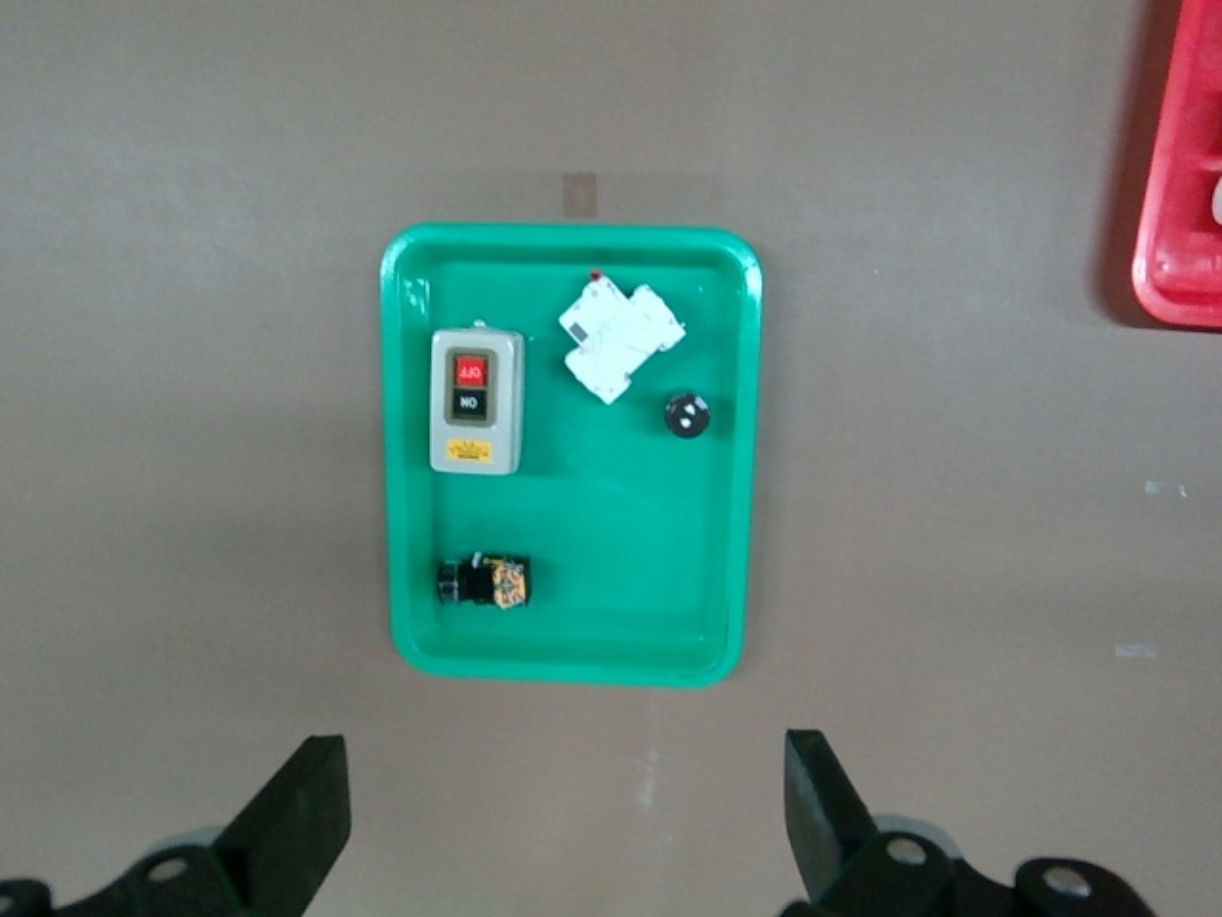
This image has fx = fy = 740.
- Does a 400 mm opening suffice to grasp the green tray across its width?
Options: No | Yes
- Yes
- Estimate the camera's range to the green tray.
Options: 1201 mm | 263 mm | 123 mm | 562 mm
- 562 mm
